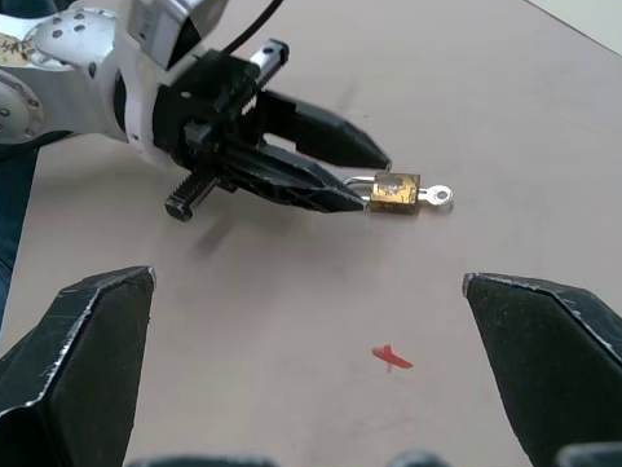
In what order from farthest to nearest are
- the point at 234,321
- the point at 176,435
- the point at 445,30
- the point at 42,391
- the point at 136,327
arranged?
the point at 445,30, the point at 234,321, the point at 176,435, the point at 136,327, the point at 42,391

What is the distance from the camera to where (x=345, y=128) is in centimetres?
24.7

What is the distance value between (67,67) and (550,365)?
0.806 ft

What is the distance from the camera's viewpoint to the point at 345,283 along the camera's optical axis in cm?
23.1

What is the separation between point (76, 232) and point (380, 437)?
195mm

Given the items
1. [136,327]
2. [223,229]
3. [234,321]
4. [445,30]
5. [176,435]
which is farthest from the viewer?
[445,30]

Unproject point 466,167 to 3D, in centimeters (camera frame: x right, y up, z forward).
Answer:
(8.3, 3.5, 28.3)

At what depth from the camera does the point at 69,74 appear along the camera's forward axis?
0.243 metres

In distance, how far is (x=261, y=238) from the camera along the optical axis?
0.257 metres

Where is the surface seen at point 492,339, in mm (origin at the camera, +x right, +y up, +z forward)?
(33, -20, 96)

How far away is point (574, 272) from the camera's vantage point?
0.224 meters

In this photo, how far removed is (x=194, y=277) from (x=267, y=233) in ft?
0.141

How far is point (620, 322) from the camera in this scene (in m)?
0.072

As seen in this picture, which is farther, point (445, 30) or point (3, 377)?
point (445, 30)

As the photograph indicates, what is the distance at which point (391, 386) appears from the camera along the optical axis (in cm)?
19.4

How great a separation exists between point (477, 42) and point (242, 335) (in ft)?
0.969

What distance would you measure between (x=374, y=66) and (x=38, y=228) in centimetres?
25.1

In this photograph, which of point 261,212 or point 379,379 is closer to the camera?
point 379,379

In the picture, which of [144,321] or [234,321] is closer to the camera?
[144,321]

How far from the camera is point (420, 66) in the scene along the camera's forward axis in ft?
1.218

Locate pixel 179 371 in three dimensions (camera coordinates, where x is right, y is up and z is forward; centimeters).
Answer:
(-5.4, -5.6, 20.4)

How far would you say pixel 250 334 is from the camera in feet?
0.707

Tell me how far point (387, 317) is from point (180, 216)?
0.103 metres
